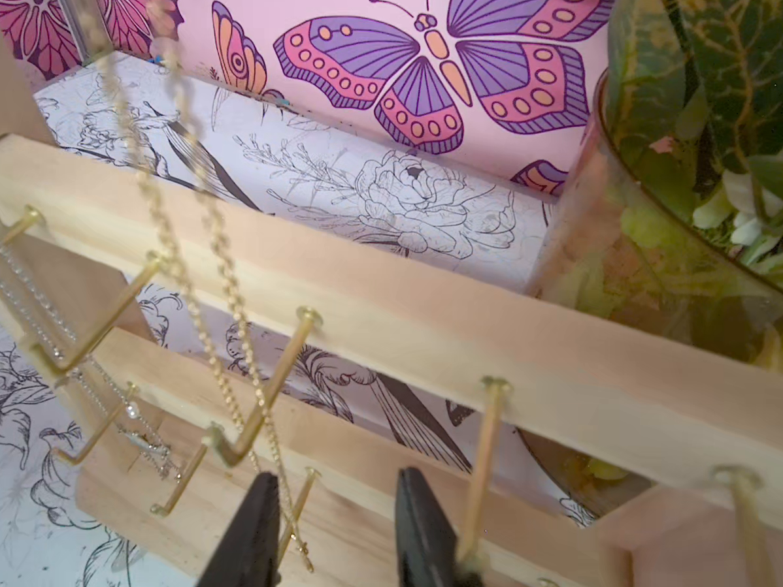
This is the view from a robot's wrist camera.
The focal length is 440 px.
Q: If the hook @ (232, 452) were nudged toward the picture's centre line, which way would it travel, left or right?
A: right
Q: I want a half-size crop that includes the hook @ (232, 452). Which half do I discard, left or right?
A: right
